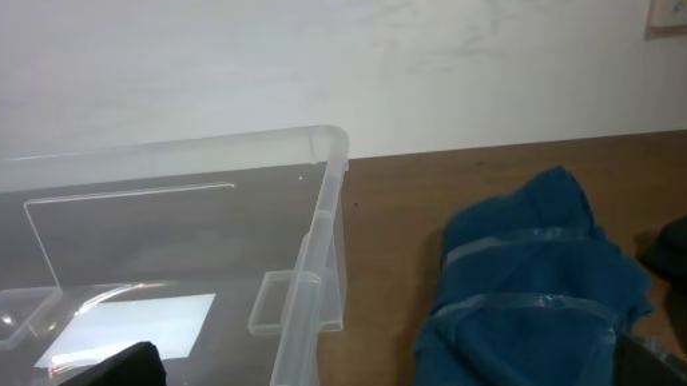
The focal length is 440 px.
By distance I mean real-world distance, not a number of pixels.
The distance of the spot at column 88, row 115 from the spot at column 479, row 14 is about 552 mm.
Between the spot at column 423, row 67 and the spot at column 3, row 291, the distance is 525 mm.
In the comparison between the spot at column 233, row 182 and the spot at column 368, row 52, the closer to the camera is the spot at column 233, row 182.
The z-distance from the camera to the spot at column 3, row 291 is 436 mm.
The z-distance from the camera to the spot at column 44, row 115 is 646 mm.
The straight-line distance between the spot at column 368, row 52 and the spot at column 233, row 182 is 294 mm.
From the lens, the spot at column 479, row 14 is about 530 mm away.
